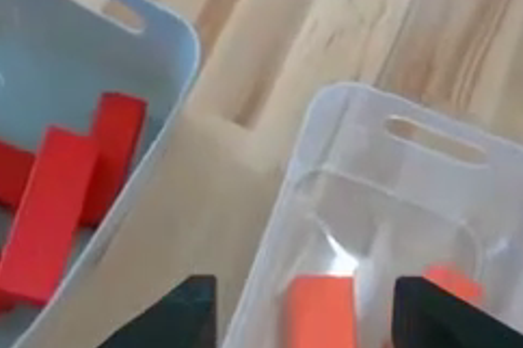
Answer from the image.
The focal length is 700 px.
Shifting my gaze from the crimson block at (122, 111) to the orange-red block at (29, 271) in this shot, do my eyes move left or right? Left.
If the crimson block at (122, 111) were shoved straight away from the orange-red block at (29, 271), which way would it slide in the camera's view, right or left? Right.
